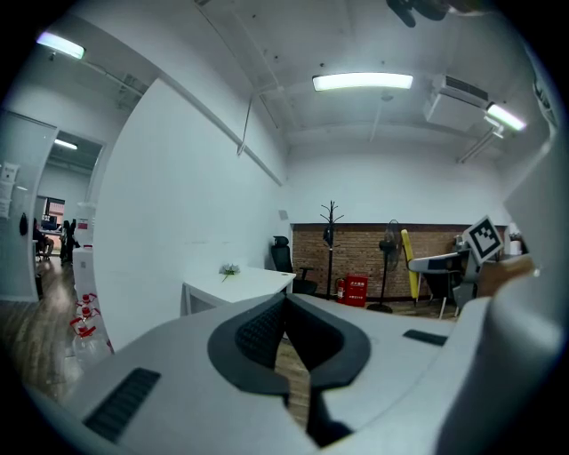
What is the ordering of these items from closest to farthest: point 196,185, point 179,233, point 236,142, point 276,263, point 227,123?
point 179,233 < point 196,185 < point 227,123 < point 236,142 < point 276,263

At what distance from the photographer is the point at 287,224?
8.714 ft

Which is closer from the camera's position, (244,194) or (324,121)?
(244,194)

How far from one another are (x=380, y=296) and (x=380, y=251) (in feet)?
2.842

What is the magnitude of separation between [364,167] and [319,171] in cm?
91.4

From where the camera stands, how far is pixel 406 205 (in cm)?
197.6

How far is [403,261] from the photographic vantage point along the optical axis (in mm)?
1998

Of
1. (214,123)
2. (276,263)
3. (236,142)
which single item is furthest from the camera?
(276,263)

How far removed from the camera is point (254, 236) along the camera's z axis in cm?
176.9

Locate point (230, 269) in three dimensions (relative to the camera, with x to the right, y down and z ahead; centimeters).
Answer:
(-49.6, 38.8, 116.2)

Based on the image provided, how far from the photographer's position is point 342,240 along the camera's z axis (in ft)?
8.010

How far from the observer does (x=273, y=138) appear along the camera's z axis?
2.098 m

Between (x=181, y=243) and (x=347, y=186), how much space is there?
263.9 cm

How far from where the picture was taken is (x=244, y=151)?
149.9 centimetres

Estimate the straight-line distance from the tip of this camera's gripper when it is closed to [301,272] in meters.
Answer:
2.702

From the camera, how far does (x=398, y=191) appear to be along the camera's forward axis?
2.042 meters

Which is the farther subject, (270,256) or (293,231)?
(293,231)

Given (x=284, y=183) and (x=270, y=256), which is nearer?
(x=270, y=256)

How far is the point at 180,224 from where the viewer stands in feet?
2.673

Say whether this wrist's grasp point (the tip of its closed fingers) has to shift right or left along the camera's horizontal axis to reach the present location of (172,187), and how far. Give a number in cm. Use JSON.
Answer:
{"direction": "left", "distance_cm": 77.1}

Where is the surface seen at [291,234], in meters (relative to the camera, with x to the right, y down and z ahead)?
(0.136, 0.131, 2.746)

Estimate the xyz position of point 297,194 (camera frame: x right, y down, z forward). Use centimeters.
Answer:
(26.1, -68.5, 266.9)

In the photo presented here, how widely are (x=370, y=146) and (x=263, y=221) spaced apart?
2.668 m

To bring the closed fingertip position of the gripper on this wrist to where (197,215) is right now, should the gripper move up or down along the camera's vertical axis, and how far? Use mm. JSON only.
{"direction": "up", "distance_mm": 152}

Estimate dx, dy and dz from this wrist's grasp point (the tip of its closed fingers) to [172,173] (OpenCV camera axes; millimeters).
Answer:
(-776, -427, 622)

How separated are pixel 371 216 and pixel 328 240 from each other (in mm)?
966

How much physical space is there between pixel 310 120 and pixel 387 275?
3319 mm
